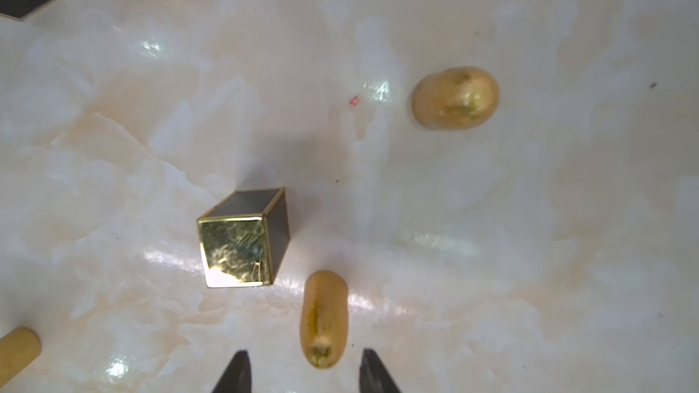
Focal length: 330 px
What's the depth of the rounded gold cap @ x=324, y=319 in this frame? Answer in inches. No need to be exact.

About 4 in

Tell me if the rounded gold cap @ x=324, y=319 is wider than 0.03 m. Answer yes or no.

No

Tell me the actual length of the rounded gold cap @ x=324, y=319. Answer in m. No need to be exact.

About 0.04 m

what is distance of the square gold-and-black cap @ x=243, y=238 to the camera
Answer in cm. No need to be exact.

About 10 cm

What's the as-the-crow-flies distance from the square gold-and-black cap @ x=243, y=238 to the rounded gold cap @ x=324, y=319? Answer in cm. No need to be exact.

About 4 cm

